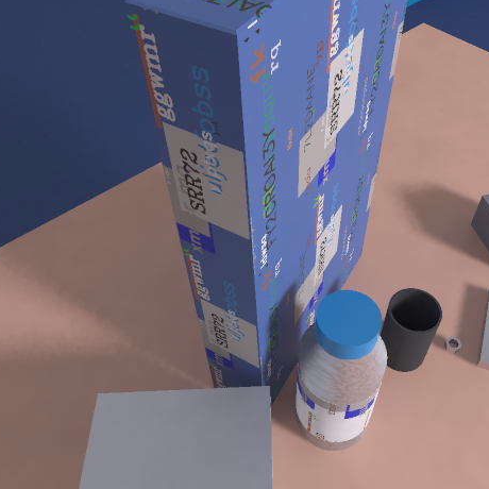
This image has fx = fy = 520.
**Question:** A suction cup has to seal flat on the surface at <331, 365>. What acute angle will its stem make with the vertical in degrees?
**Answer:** 67

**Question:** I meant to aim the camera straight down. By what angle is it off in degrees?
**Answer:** 40

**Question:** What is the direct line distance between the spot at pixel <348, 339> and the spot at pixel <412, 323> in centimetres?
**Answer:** 13.3

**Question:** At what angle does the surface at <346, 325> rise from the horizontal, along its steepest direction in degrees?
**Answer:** 0

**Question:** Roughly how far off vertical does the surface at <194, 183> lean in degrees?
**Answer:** 0

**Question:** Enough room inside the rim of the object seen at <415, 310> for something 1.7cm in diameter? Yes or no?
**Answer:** Yes

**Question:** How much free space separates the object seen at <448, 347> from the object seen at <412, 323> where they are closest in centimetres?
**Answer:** 1.4

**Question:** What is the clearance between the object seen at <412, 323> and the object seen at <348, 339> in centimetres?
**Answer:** 2.7

